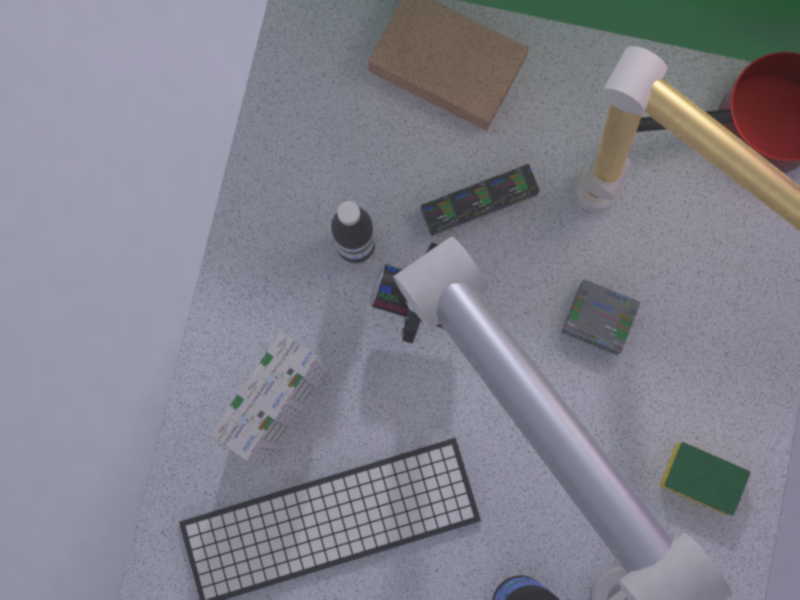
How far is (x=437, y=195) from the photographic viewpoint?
1.850m

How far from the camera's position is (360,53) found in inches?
74.20

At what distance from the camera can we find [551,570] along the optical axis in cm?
176.5

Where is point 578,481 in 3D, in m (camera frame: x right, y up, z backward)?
(0.187, -0.190, -1.239)

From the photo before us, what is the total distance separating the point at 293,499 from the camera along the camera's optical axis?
5.794 ft

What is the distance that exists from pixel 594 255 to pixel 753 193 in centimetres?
45.1

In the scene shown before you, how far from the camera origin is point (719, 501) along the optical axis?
174.0 centimetres

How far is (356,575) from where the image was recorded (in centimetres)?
176.6

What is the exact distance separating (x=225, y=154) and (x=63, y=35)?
47.9 centimetres

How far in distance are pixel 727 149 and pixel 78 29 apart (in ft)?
6.032

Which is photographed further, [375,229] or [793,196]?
[375,229]

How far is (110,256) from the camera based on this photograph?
2.675 metres

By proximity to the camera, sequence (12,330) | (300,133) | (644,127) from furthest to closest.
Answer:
(12,330), (300,133), (644,127)

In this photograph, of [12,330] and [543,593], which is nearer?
[543,593]

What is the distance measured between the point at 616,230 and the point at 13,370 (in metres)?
1.467

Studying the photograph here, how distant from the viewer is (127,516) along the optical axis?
2590 millimetres

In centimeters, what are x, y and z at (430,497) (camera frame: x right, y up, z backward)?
(4.6, -29.5, -176.5)
